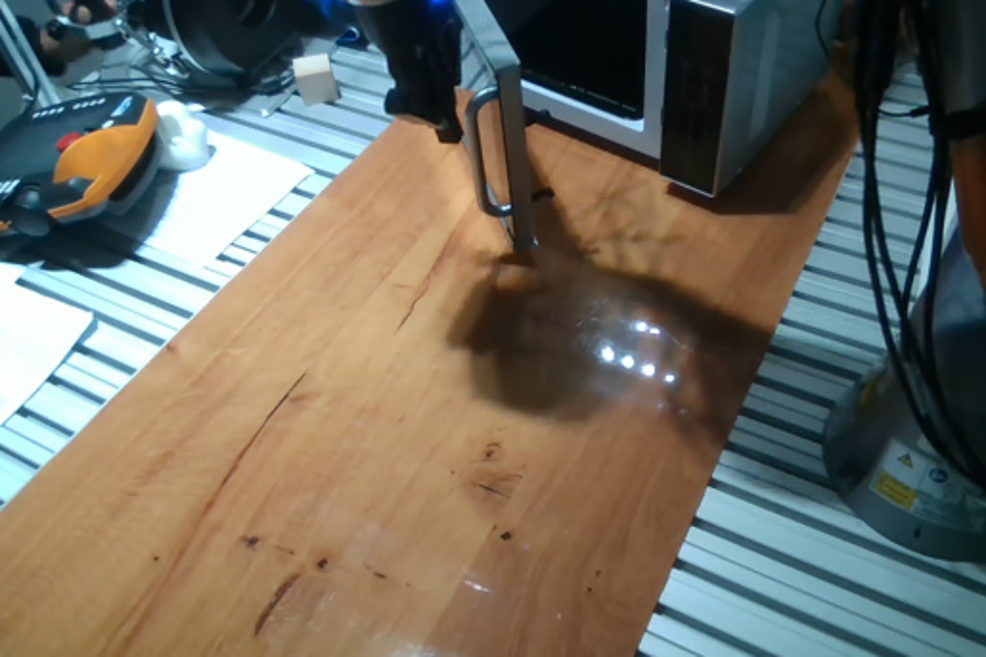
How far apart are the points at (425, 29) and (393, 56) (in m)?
0.037
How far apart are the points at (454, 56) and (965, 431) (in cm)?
54.0
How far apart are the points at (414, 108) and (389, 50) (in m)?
0.051
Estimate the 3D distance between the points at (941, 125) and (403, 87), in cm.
42.9
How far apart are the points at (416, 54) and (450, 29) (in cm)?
7.4
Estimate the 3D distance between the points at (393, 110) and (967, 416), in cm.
52.2
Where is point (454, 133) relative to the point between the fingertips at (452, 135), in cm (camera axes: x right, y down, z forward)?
0.4, 0.2, -1.9
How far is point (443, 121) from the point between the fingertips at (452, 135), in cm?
3.5
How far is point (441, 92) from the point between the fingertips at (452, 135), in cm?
7.0
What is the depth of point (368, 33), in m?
0.724
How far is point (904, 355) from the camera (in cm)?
70.4
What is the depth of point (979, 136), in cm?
49.3
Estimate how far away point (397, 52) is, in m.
0.726
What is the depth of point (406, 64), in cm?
73.4
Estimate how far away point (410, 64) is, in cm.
73.7
